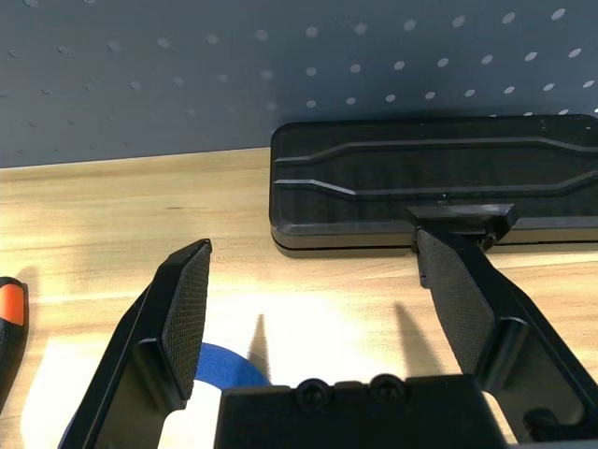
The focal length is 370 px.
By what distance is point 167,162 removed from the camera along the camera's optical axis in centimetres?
27.9

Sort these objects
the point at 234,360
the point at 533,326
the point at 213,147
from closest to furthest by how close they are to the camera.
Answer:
the point at 533,326 → the point at 234,360 → the point at 213,147

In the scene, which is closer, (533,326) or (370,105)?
(533,326)

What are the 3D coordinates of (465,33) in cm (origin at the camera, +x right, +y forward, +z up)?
(10.3, 21.7, 11.4)

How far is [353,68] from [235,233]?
5.14 inches

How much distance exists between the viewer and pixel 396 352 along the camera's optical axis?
210 millimetres

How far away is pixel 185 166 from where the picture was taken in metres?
0.278

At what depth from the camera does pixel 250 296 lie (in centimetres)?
22.3

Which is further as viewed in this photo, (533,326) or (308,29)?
(308,29)

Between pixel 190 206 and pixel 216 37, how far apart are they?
0.108 metres

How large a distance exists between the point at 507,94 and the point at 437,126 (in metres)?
0.068

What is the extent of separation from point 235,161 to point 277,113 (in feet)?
0.156

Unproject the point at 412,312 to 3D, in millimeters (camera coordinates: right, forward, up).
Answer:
(71, 218, -53)

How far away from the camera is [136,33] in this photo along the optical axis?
0.202 meters

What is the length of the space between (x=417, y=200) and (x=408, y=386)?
170 millimetres

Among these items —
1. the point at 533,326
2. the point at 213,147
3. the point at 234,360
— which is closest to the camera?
the point at 533,326

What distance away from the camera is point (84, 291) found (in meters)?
0.224

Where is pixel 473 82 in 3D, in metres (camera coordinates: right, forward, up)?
(0.124, 0.252, 0.098)

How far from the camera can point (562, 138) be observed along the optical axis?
0.238 meters

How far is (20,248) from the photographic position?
0.787ft

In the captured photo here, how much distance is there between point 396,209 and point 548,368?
15.2cm

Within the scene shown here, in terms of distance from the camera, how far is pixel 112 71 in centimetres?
22.4

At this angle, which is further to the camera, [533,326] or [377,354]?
[377,354]
